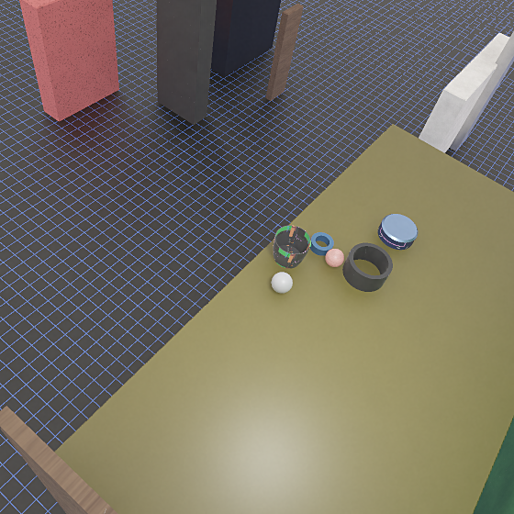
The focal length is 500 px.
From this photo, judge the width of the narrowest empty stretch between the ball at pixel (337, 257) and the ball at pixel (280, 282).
approx. 9.9 cm
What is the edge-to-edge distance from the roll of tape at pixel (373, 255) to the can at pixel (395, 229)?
approx. 5.6 cm
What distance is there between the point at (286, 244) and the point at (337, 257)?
approx. 11.5 cm
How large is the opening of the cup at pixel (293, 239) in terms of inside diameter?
approx. 7.4 cm
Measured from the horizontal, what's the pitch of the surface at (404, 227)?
approx. 0°
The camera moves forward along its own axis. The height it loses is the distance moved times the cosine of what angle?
approx. 38°
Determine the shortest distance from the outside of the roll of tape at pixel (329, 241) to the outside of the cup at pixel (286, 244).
approx. 2.5 cm
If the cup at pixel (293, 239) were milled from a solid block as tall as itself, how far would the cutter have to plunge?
approx. 5.7 cm
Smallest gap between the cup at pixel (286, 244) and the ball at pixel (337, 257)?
approx. 4.4 cm
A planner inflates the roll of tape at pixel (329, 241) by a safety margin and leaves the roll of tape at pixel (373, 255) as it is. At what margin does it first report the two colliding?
approx. 3.9 cm
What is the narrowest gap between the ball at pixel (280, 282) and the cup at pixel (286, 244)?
approx. 2.8 cm
